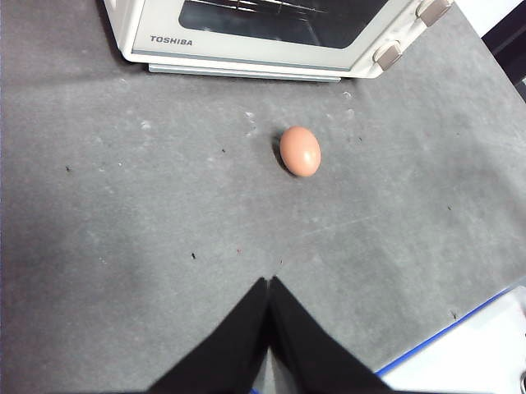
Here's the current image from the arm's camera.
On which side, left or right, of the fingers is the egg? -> Right, judging by the image.
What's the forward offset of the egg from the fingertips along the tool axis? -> Looks like 288 mm.
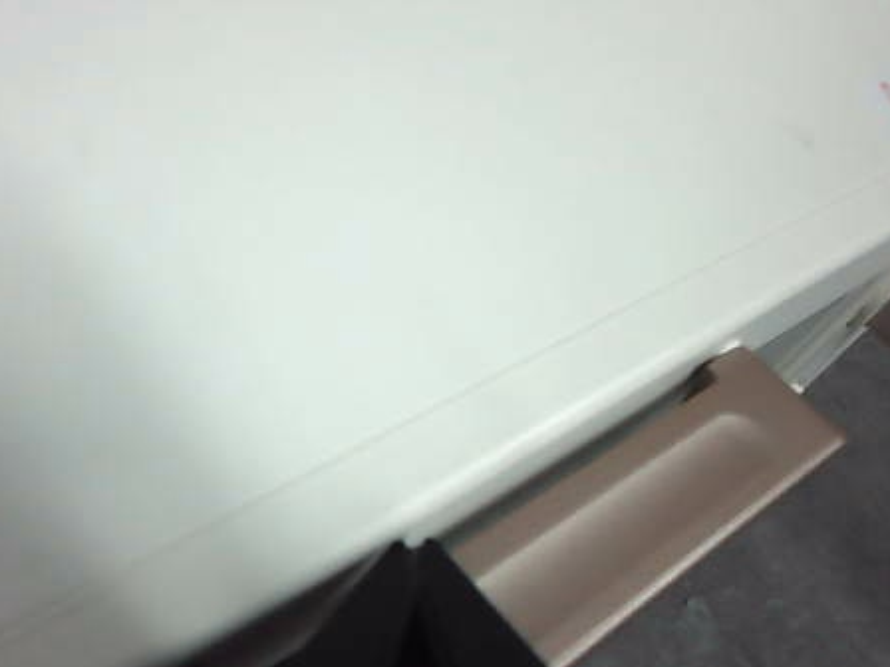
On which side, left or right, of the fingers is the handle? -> Right, judging by the image.
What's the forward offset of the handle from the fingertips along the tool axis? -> Looks like 27 mm.
